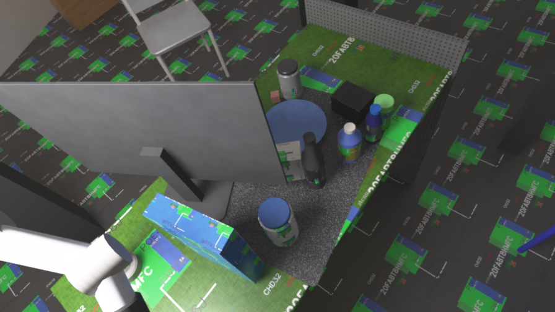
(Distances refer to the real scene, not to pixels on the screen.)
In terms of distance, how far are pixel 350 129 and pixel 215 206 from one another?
17.78 inches

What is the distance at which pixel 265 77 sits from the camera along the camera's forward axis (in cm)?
123.2

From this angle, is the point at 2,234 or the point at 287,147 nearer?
the point at 2,234

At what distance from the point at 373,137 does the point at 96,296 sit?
2.559 ft

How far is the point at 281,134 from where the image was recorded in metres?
1.07

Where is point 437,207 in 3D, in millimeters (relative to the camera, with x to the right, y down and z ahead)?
(848, 271, 1720)

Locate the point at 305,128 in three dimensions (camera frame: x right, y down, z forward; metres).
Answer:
(0.093, -0.091, 1.069)

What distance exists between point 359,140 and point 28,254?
0.75 meters

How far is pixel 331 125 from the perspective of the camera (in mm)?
1062

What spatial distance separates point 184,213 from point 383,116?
2.056 ft

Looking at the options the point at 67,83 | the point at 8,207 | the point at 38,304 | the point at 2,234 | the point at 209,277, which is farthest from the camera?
the point at 38,304

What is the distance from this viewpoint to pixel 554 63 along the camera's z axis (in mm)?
1431

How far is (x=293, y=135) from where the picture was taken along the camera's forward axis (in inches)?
41.80

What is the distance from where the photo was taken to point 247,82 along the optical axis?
0.54 metres

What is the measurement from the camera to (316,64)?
1221 millimetres

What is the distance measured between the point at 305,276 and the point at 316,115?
510 millimetres

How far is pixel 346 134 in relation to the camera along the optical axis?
88.8 cm

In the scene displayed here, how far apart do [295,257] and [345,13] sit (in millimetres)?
889

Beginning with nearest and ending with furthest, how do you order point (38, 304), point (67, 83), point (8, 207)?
point (67, 83) < point (8, 207) < point (38, 304)

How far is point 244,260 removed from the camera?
723mm

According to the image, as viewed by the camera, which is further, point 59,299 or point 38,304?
point 38,304

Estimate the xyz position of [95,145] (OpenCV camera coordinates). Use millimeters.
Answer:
(-464, -26, 827)
